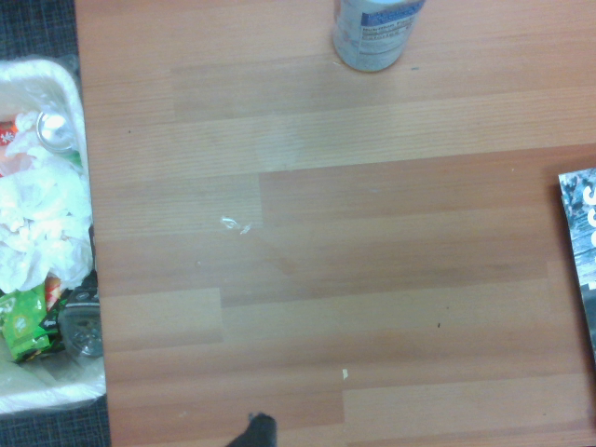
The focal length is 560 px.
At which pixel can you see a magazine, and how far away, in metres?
[581, 241], 0.429 metres

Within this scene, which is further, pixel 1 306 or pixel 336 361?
pixel 1 306

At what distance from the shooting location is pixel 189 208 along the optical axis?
0.437m

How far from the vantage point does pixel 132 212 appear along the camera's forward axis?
43.8 centimetres

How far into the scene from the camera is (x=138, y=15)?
1.440 ft

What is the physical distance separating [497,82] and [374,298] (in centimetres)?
19.0

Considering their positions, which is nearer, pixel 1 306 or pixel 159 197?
pixel 159 197

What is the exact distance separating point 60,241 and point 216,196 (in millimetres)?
339

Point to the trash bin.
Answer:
(57, 396)

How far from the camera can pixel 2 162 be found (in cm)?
67.6

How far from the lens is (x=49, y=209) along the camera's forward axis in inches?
26.68

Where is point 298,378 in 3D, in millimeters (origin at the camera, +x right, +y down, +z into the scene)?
(-1, 123, 433)

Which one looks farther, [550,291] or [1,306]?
[1,306]

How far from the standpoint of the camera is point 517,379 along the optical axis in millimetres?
431

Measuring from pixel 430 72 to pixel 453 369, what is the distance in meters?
0.228

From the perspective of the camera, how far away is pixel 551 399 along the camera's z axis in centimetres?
43.0

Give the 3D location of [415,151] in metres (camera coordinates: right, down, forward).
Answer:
(0.090, -0.052, 0.436)

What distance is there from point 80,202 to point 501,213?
1.583 feet

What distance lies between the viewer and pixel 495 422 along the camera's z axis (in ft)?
1.411
